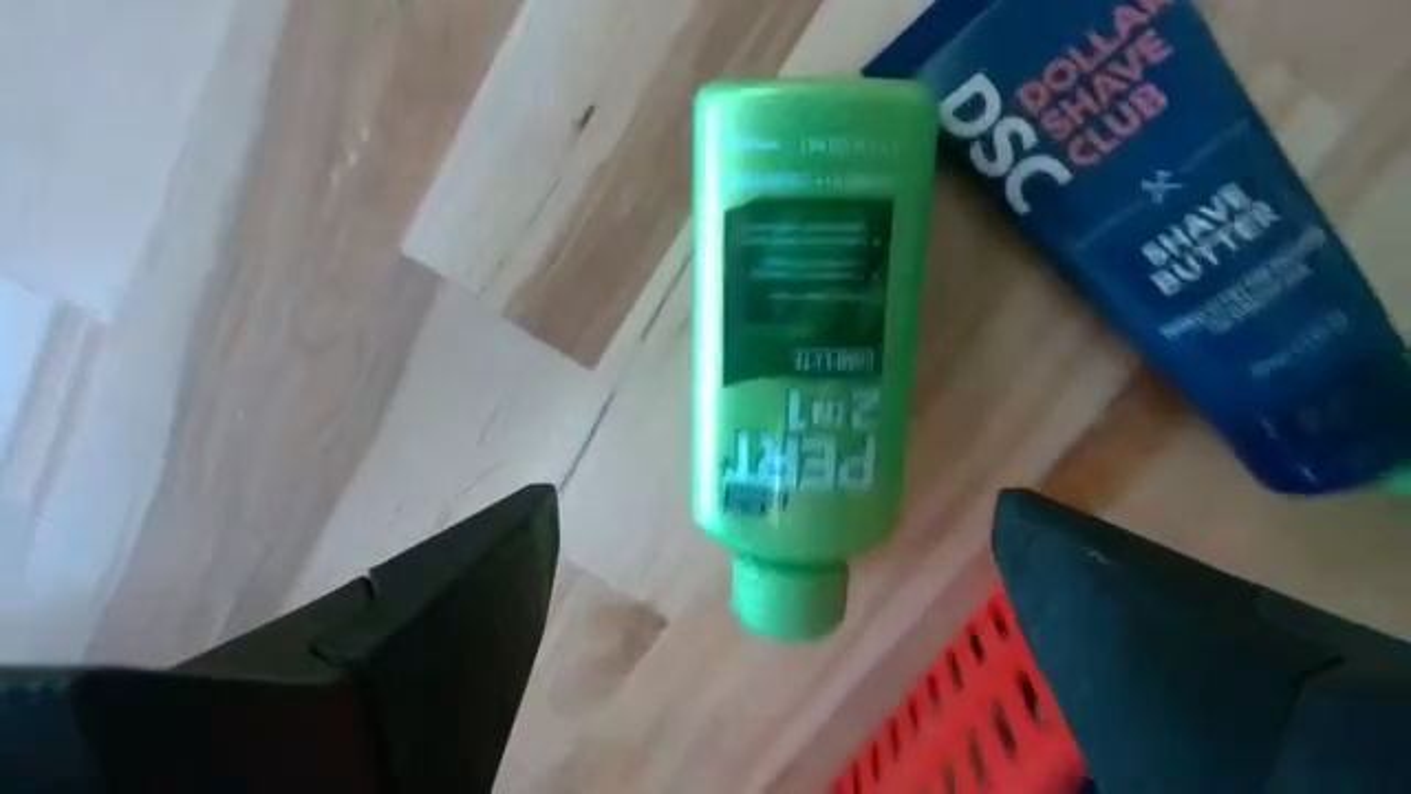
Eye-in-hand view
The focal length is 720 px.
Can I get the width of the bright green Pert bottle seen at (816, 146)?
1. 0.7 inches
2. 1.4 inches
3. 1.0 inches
2
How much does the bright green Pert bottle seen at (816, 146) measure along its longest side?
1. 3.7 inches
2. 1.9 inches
1
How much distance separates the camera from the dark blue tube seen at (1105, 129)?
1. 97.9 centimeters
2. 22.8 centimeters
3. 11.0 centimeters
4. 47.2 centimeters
3
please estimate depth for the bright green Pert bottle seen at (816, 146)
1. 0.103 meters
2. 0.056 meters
1
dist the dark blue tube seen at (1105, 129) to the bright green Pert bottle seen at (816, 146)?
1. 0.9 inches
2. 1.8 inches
2
